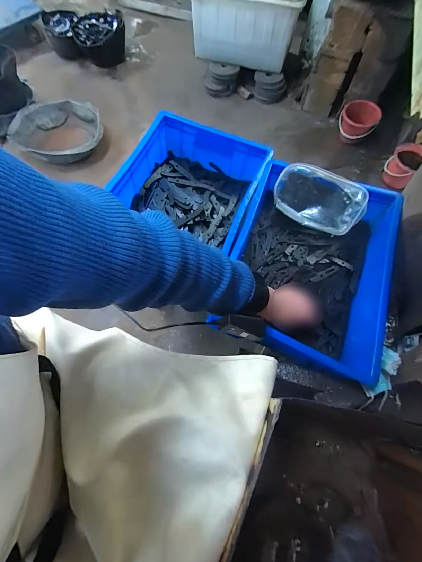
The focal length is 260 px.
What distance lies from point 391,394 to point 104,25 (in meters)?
2.73

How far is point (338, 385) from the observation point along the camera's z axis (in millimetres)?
461

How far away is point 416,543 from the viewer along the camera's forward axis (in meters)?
0.32

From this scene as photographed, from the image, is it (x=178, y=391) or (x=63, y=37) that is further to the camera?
(x=63, y=37)

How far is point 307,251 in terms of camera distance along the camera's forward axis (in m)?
0.60

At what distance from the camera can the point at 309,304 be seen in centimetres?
47.7

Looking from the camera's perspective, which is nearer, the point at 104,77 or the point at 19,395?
the point at 19,395

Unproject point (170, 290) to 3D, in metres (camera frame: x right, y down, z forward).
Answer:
(-0.042, 0.010, 0.271)

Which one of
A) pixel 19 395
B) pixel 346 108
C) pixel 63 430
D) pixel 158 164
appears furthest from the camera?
pixel 346 108

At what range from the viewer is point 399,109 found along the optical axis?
159.4 cm

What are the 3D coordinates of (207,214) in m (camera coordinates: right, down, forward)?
(-0.008, -0.166, 0.639)

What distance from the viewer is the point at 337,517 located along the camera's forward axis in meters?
0.41

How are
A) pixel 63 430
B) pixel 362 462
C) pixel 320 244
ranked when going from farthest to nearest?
pixel 320 244 → pixel 362 462 → pixel 63 430

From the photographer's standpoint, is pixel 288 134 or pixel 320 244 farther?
pixel 288 134

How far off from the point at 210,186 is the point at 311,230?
0.943 feet

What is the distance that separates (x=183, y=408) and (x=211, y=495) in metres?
0.10

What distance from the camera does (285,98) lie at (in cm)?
182.0

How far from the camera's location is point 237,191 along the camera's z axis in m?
0.70

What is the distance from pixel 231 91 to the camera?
1927 mm

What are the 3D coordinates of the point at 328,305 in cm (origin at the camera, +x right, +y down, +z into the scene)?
(25.5, 5.3, 55.6)

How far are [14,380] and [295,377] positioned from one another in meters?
0.42

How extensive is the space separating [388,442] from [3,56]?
2452mm

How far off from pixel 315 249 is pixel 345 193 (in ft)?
0.44
